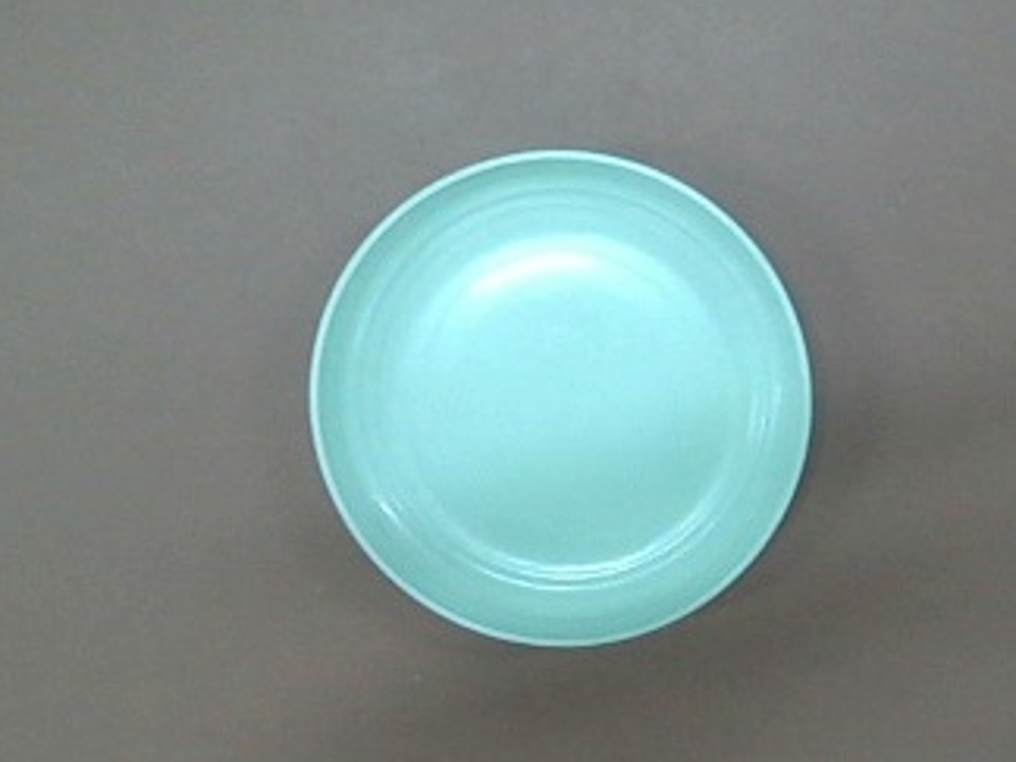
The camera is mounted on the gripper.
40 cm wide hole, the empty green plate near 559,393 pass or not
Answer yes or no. Yes
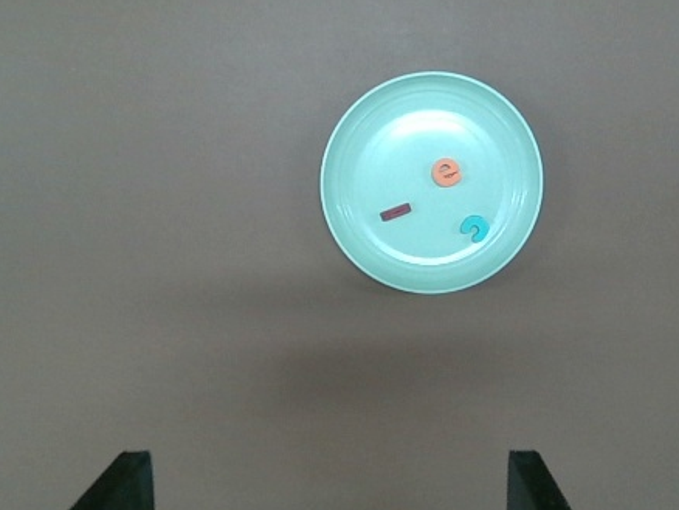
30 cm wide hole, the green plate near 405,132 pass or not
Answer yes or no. Yes
